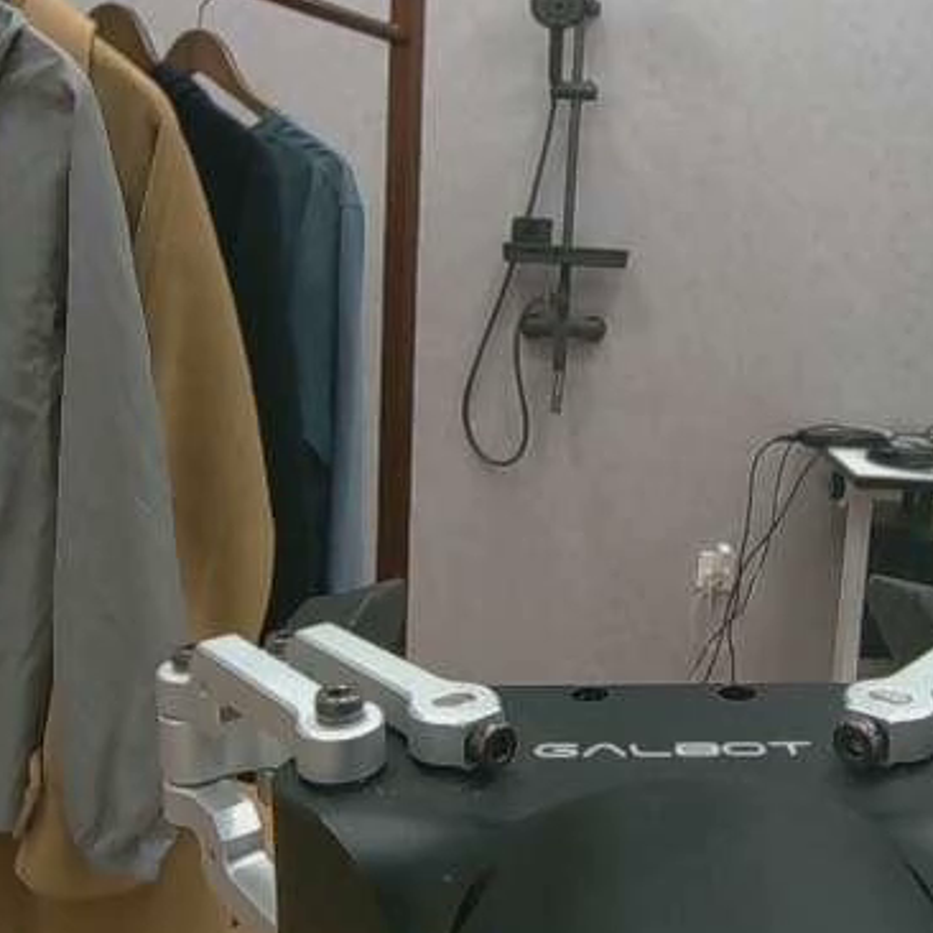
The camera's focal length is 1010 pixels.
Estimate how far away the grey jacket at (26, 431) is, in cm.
80.6
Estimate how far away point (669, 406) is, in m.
2.374
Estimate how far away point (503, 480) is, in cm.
239.7
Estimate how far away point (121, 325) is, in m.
0.747
